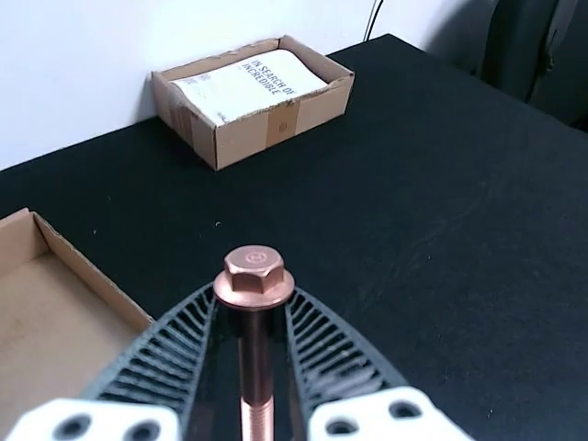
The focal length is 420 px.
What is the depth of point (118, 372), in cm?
8.5
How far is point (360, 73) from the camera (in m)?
0.57
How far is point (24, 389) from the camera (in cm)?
24.3
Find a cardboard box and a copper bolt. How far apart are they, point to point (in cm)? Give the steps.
Cardboard box: pixel (223, 144), depth ≈ 36.8 cm
Copper bolt: pixel (258, 294), depth ≈ 10.2 cm
Offset in the image plane ≈ 9.4 cm
Depth offset = 36.8 - 10.2 = 26.6 cm
Total distance = sqrt(offset in the image plane^2 + depth offset^2) = sqrt(9.4^2 + 26.6^2) = 28.2 cm
